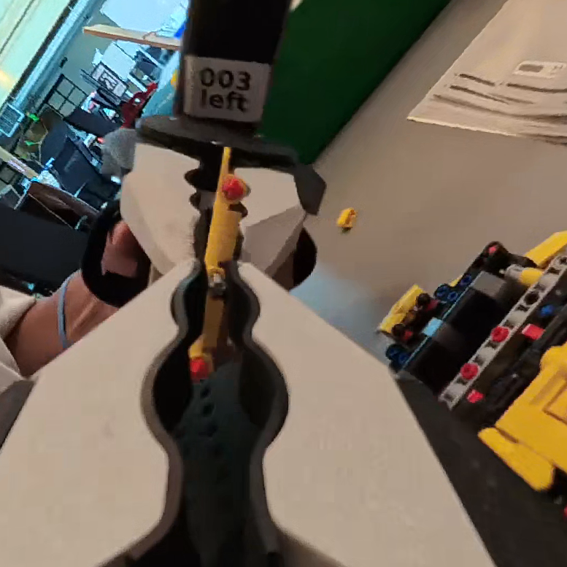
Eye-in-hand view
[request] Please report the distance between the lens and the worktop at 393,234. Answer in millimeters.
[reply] I'd say 369 millimeters.
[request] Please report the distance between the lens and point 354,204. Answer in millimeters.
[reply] I'd say 441 millimeters.
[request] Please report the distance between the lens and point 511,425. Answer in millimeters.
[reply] I'd say 135 millimeters.
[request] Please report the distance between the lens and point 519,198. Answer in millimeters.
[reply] I'd say 299 millimeters.
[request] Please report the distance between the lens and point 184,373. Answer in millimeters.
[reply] I'd say 105 millimeters.
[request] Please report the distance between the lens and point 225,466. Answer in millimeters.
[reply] I'd say 303 millimeters.
